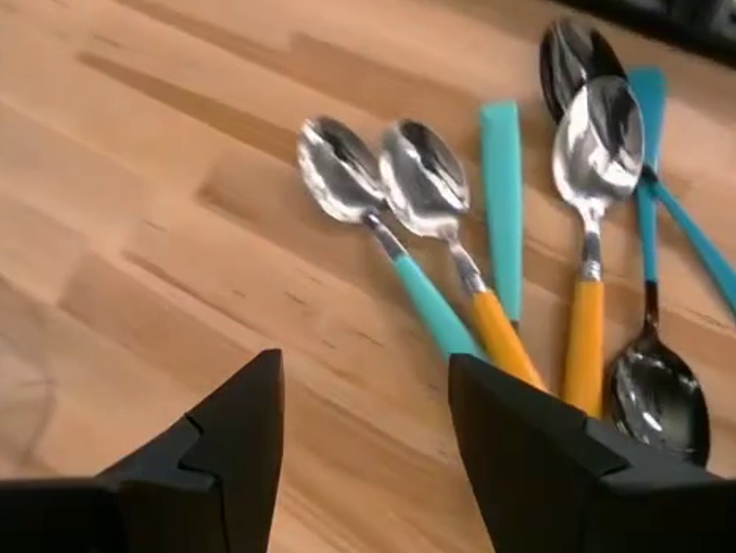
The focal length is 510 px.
If the robot was trying to centre the teal utensil handle near (499, 116), did its aim overshoot to the right? Answer in JSON.
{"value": "no"}
If the camera rolled a half turn around its lens axis, which side of the image would the orange handle near (505, 349) be on, left or right? Answer in JSON.
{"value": "left"}
If the gripper moved a little to the left in this view, would it get closer to the teal utensil handle near (499, 116)? Answer in JSON.
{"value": "no"}
